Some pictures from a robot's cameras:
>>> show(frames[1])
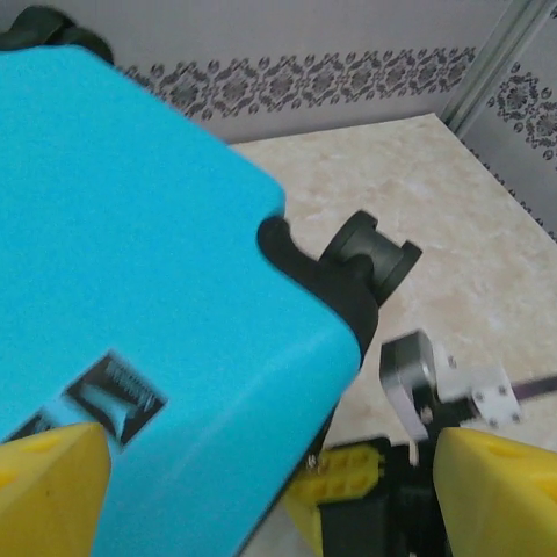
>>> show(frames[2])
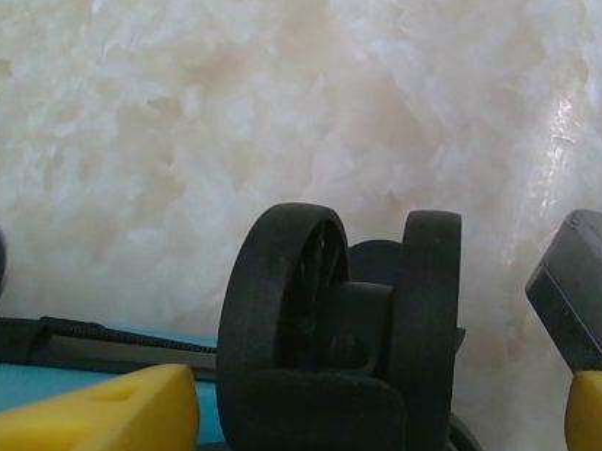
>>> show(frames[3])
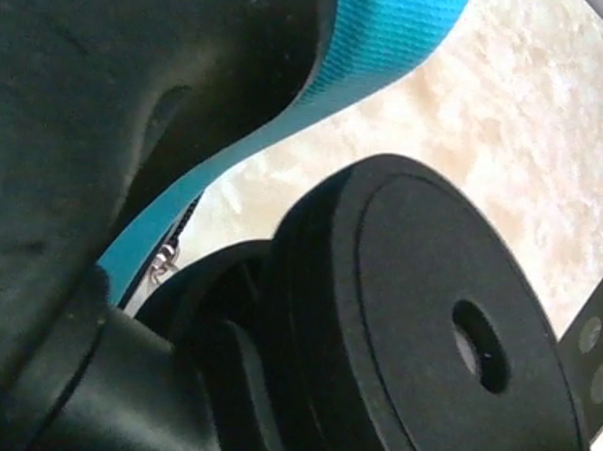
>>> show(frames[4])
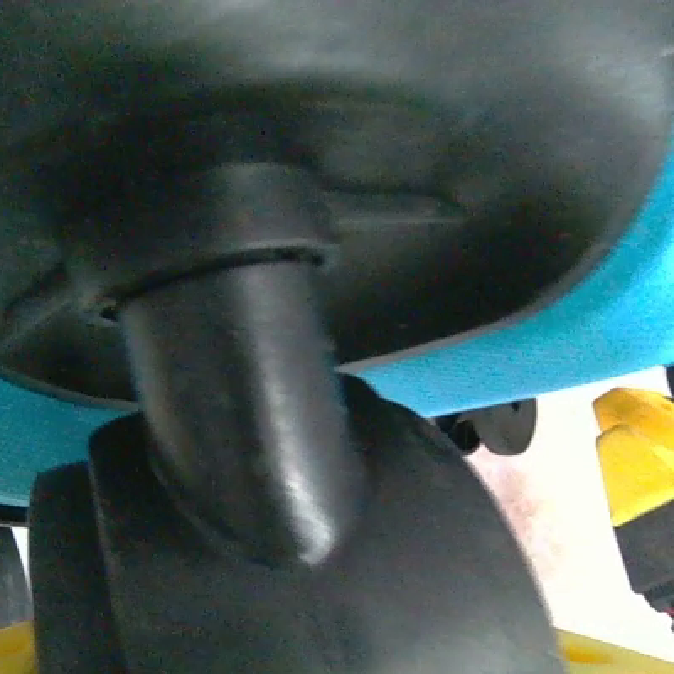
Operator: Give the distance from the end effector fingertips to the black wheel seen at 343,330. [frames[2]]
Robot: About 2.2 centimetres.
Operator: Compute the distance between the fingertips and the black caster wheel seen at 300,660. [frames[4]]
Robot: About 4.3 centimetres.
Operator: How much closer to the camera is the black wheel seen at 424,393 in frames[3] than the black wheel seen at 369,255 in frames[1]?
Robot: 16.5 centimetres.
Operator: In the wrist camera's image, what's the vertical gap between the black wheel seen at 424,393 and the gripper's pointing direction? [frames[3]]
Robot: 2.1 centimetres up.
